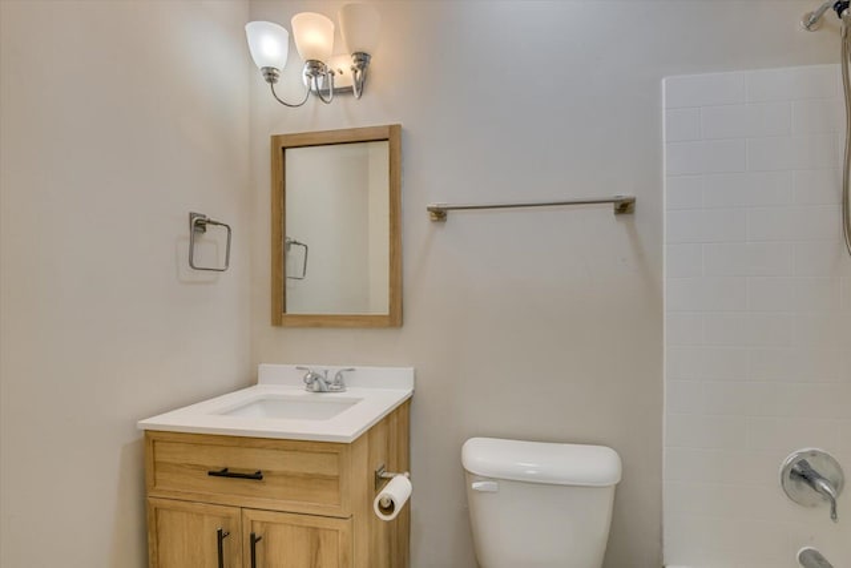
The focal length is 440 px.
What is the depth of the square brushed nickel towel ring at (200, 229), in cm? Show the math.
Edges: (203, 213), (203, 271)
Physical size: about 18.6 cm
Size in pixels = 271 - 213 = 58 px
Depth = focal length * physical size / size in pixels = 440 * 18.6 / 58 = 141.1 cm
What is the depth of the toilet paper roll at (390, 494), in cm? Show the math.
Edges: (408, 474), (378, 518)
Physical size: about 14.1 cm
Size in pixels = sqrt((408 - 378)^2 + (518 - 474)^2) = 53 px
Depth = focal length * physical size / size in pixels = 440 * 14.1 / 53 = 117.1 cm
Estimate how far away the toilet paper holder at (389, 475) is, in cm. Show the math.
Edges: (375, 478), (409, 471)
Physical size: about 10.1 cm
Size in pixels = sqrt((409 - 375)^2 + (478 - 471)^2) = 35 px
Depth = focal length * physical size / size in pixels = 440 * 10.1 / 35 = 127.0 cm
